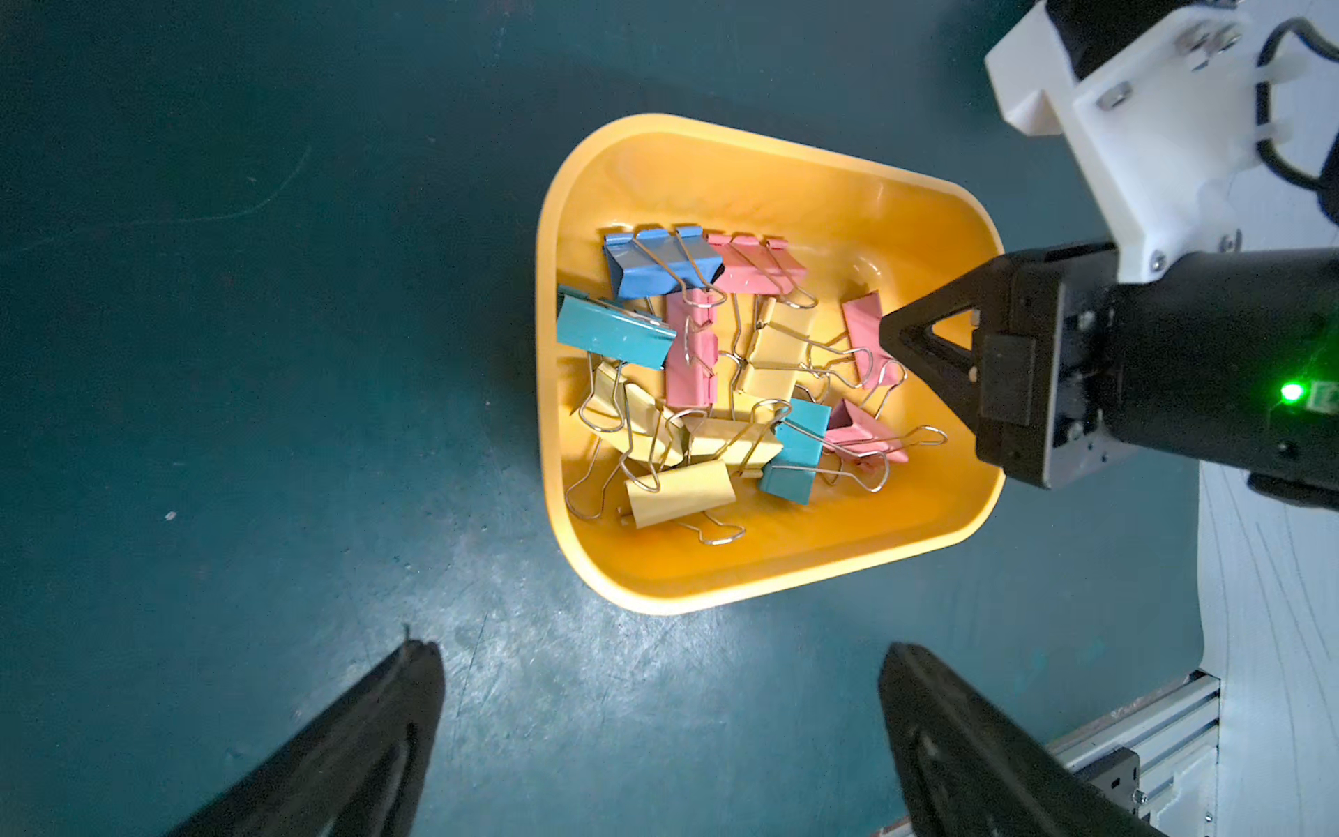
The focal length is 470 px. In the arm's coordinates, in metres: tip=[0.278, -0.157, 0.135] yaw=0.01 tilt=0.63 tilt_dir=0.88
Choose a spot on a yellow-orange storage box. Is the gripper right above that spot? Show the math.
Yellow-orange storage box: pixel (725, 580)
Going straight down, the gripper lands at: (583, 577)
Error right in the picture: about 0.054 m
Error up in the picture: about -0.010 m
Picture right, in the arm's axes = (cos(yaw), sin(yaw)) = (cos(0.01), sin(0.01)) = (1.000, 0.010)
Picture up, in the arm's axes = (-sin(yaw), cos(yaw)) = (-0.010, 1.000)
Move = error right * picture right + error up * picture up = 0.054 * (1.000, 0.010) + (-0.010) * (-0.010, 1.000) = (0.054, -0.009) m
Target = tip + move = (0.278, -0.157) + (0.054, -0.009) = (0.332, -0.166) m
Length of the move = sqrt(0.054^2 + (-0.009)^2) = 0.055 m
Lined up (within 0.02 m)? 0.055 >= 0.02, so no
